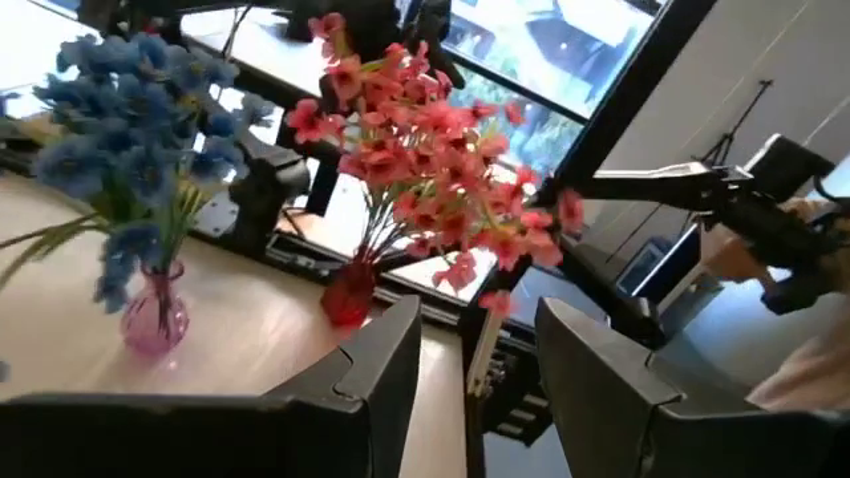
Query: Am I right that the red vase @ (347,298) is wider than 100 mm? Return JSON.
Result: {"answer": false}
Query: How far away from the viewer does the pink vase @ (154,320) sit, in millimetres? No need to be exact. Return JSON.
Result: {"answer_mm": 442}
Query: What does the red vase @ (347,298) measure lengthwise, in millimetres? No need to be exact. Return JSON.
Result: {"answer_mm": 99}
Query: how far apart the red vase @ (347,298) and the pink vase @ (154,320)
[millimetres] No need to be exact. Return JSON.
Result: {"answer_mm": 233}
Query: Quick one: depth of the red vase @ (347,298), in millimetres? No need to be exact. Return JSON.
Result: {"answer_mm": 600}
